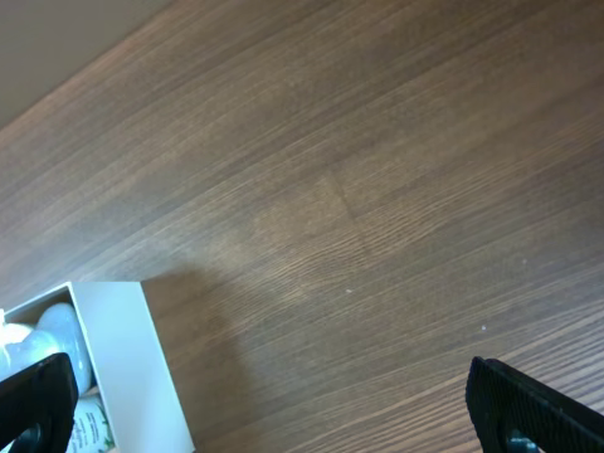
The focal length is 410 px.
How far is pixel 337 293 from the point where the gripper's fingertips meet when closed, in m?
0.30

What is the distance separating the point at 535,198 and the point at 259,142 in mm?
268

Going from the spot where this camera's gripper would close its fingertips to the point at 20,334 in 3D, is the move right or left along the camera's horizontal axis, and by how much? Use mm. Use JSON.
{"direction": "left", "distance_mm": 209}

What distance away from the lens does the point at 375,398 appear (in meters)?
0.38

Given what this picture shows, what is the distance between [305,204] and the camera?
415 millimetres

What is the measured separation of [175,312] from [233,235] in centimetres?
10.3

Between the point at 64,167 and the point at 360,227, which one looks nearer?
the point at 360,227

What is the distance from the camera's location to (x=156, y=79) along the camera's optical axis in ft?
1.56

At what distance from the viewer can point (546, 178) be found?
0.37 meters

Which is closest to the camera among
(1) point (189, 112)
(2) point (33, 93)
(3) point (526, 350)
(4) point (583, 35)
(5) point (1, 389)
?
(5) point (1, 389)

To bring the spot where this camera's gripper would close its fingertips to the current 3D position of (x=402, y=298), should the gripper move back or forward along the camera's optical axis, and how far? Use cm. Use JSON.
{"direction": "forward", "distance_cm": 28.8}

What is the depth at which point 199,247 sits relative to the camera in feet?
1.42

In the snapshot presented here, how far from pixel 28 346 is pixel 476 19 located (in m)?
0.49

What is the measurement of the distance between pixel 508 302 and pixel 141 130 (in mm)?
424

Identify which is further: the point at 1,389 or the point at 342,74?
the point at 342,74

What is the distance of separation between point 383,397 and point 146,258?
283mm

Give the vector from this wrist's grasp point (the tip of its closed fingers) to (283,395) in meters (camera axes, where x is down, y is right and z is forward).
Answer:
(0.129, -0.013, 0.299)

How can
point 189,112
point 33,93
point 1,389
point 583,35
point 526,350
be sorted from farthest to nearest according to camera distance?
1. point 33,93
2. point 189,112
3. point 583,35
4. point 526,350
5. point 1,389

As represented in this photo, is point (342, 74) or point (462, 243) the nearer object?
point (462, 243)

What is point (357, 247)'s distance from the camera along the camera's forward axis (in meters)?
0.40

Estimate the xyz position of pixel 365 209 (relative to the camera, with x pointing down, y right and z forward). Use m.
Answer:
(-0.016, 0.061, 0.401)

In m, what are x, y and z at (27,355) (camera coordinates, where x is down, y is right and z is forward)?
(0.097, -0.207, 0.295)

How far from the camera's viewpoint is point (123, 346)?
373 millimetres

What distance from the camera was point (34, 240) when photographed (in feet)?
1.58

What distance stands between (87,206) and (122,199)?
0.161 feet

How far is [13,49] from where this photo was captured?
17.02 inches

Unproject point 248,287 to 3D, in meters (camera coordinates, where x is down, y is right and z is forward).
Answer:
(0.062, -0.055, 0.416)
